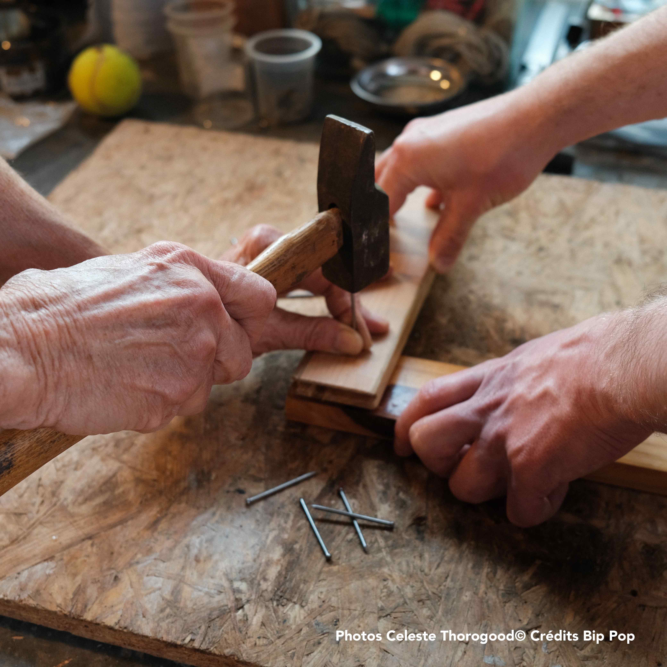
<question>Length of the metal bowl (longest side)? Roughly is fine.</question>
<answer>11 cm.</answer>
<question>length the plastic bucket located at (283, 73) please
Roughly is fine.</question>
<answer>9 cm.</answer>
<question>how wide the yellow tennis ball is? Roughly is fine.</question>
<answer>7 cm.</answer>
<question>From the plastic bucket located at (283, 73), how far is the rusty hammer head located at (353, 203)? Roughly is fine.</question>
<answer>39 cm.</answer>
